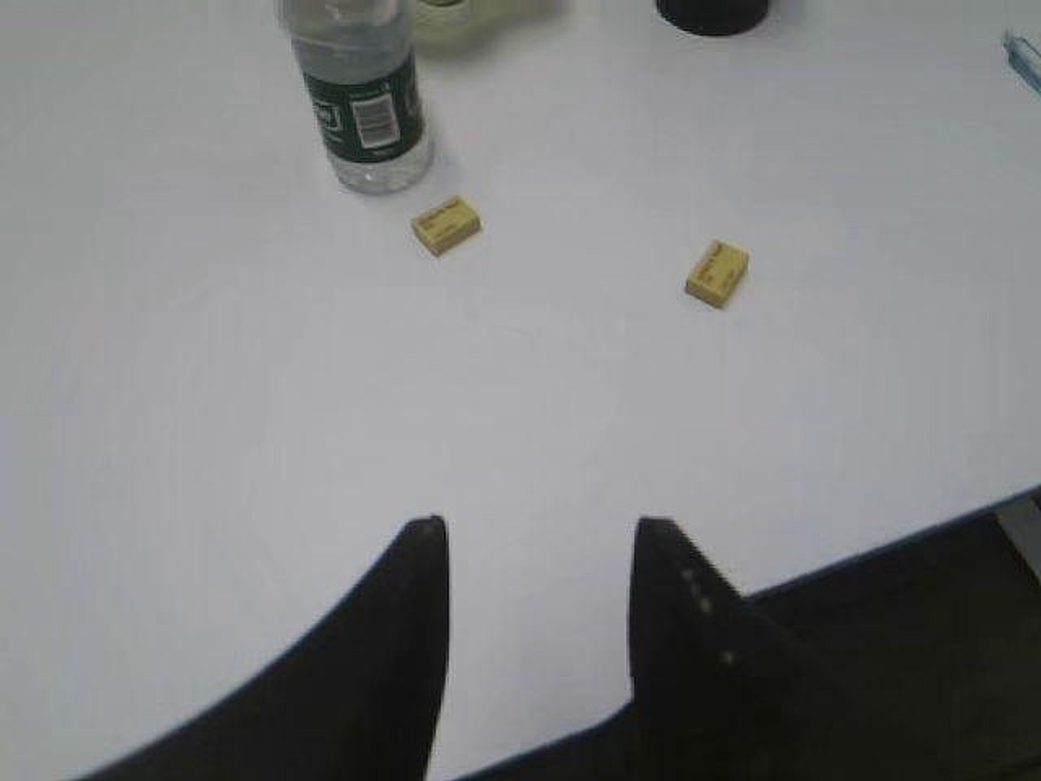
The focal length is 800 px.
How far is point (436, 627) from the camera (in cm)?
10.6
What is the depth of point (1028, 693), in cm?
97.3
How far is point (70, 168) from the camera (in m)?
0.47
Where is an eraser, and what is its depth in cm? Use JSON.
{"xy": [446, 226], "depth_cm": 43.0}
